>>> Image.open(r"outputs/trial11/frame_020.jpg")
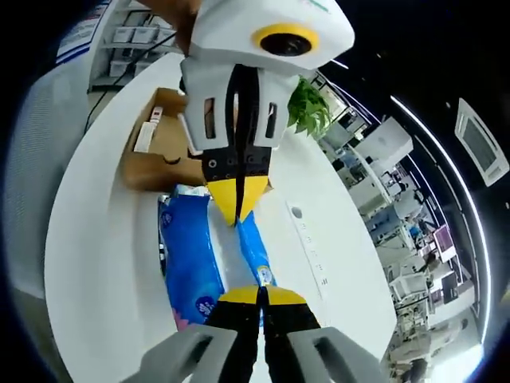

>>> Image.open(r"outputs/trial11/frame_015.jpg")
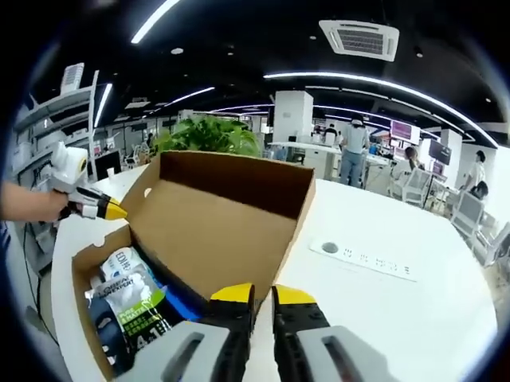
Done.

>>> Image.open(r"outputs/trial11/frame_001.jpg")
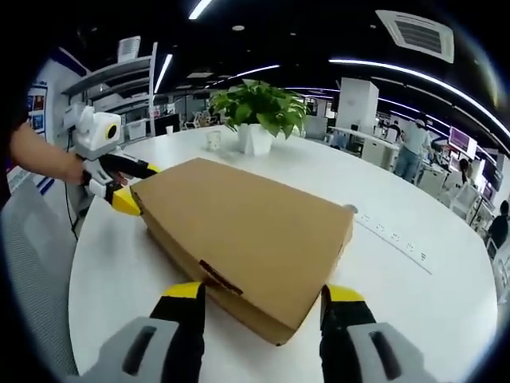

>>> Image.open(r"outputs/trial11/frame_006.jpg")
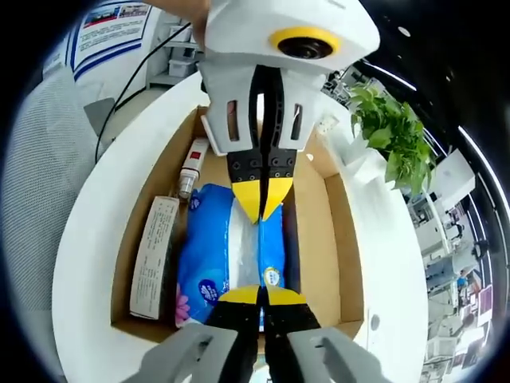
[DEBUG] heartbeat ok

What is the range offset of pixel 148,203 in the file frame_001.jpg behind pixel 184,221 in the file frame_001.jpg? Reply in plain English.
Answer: Subtracting the depth of pixel 184,221 in the file frame_001.jpg from that of pixel 148,203 in the file frame_001.jpg gives 2.3 cm.
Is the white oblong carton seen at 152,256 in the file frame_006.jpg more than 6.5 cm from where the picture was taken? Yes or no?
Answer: Yes
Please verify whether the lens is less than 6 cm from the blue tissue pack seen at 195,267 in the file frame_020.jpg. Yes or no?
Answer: No
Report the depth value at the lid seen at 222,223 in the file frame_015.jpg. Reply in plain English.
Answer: The z-distance from the camera to the lid seen at 222,223 in the file frame_015.jpg is 21.0 cm.
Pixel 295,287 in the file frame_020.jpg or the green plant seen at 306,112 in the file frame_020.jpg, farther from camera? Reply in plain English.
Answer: From the camera's viewpoint, the farther of pixel 295,287 in the file frame_020.jpg and the green plant seen at 306,112 in the file frame_020.jpg is the green plant seen at 306,112 in the file frame_020.jpg.
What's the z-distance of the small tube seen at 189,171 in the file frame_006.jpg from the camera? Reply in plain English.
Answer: The camera sees the small tube seen at 189,171 in the file frame_006.jpg at a depth of 21.6 cm.
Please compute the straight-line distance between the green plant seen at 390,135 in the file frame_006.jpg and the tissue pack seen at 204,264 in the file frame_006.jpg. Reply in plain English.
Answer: The straight-line distance between the green plant seen at 390,135 in the file frame_006.jpg and the tissue pack seen at 204,264 in the file frame_006.jpg is 46.0 cm.
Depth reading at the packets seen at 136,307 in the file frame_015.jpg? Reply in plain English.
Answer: From the look of it, the packets seen at 136,307 in the file frame_015.jpg is 13.0 cm from the camera.
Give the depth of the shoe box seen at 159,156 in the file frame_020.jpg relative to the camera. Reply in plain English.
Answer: The distance from the camera to the shoe box seen at 159,156 in the file frame_020.jpg is 20.7 cm.
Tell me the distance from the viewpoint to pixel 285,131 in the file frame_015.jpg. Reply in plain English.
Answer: Looking through the camera, pixel 285,131 in the file frame_015.jpg is about 492.0 cm away.
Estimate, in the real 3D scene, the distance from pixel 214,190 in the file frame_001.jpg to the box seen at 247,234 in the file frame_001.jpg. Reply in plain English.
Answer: The direct distance between pixel 214,190 in the file frame_001.jpg and the box seen at 247,234 in the file frame_001.jpg works out to 8.7 cm.
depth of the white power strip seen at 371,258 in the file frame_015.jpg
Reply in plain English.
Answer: Relative to the camera, the white power strip seen at 371,258 in the file frame_015.jpg sits at a depth of 31.7 cm.
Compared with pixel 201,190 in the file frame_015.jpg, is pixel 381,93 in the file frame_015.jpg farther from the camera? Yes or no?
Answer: Yes
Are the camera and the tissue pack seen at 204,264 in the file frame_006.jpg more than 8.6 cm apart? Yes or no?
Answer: Yes
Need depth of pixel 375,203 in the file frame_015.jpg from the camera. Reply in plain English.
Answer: The distance from the camera to pixel 375,203 in the file frame_015.jpg is 62.0 cm.
